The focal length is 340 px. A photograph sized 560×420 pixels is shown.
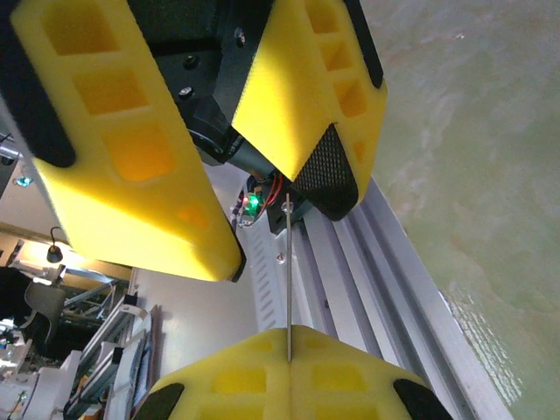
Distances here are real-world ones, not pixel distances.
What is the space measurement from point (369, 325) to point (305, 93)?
0.181 metres

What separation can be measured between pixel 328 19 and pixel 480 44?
204mm

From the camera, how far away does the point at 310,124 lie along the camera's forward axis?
0.322 feet

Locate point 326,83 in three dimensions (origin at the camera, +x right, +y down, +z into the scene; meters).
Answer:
(0.012, -0.034, 0.091)

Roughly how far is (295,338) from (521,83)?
21.6 cm

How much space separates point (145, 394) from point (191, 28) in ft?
1.733

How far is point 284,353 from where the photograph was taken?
0.245 feet

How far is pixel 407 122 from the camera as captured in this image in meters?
0.271

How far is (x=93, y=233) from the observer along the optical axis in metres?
0.063

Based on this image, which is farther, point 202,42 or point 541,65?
point 541,65

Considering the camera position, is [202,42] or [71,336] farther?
[71,336]

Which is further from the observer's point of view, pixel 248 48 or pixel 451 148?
pixel 451 148

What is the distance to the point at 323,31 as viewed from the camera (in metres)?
0.098

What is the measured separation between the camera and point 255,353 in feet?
0.246

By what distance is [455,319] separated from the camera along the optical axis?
0.184m

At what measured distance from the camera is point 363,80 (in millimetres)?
97

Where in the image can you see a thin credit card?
(289, 272)

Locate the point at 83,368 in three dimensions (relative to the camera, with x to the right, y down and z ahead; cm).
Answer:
(-45.9, 36.5, 77.9)
